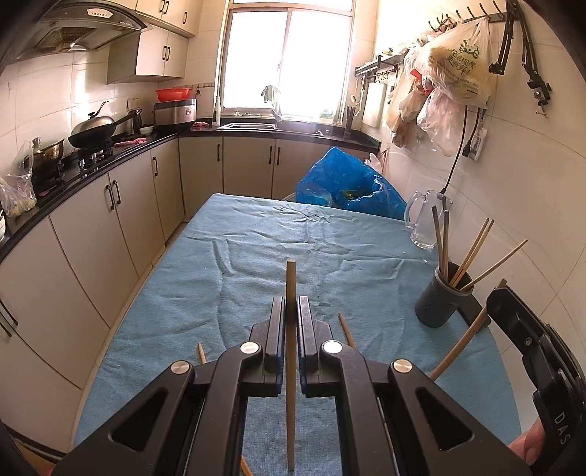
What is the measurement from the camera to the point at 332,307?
361mm

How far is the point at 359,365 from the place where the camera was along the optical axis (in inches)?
2.65

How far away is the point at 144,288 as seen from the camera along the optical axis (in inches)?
12.75

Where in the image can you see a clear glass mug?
(425, 223)

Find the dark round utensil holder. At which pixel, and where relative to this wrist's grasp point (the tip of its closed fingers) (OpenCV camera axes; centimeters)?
(439, 300), offset (24.8, 5.7, 17.7)

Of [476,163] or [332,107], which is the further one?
[332,107]

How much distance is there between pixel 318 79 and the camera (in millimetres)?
1607

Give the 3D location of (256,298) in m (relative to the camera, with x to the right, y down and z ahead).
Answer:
(-0.056, 0.087, 0.359)

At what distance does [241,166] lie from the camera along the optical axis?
4.914ft

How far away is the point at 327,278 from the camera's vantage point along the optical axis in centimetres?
41.6

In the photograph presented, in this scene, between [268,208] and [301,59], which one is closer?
[268,208]

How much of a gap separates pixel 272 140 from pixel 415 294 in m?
1.33

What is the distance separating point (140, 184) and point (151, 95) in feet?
3.75

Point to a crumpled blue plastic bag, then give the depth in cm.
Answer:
(348,186), 90.0 cm

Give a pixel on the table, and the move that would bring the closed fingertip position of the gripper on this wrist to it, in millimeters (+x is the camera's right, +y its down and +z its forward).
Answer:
[256, 256], offset (-67, -12, 313)

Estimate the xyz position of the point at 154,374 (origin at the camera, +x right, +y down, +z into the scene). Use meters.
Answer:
(-0.177, 0.168, 0.216)

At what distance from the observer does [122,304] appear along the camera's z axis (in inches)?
38.11

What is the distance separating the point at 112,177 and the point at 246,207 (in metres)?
0.78

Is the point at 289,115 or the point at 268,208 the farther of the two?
the point at 289,115

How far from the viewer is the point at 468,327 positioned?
334mm

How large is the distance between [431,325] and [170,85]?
2461 millimetres
